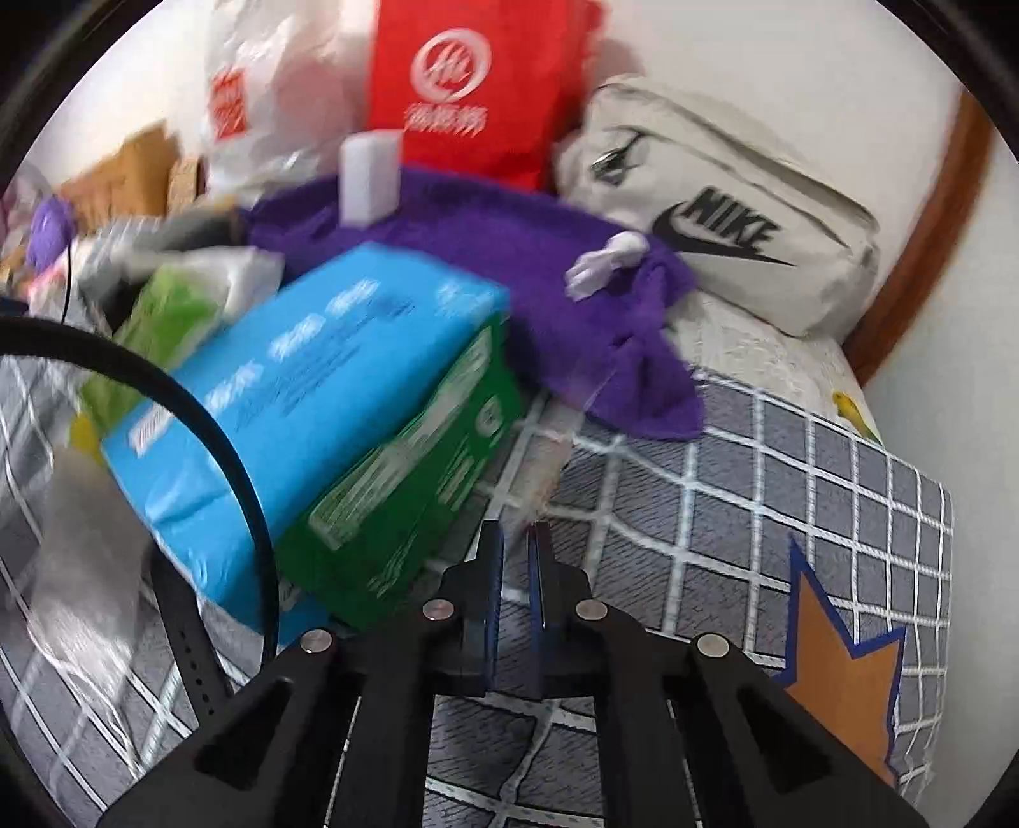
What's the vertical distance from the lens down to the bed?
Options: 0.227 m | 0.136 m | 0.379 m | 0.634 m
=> 0.136 m
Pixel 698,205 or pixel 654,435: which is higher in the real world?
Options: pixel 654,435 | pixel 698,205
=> pixel 698,205
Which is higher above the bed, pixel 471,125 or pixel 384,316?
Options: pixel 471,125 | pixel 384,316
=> pixel 471,125
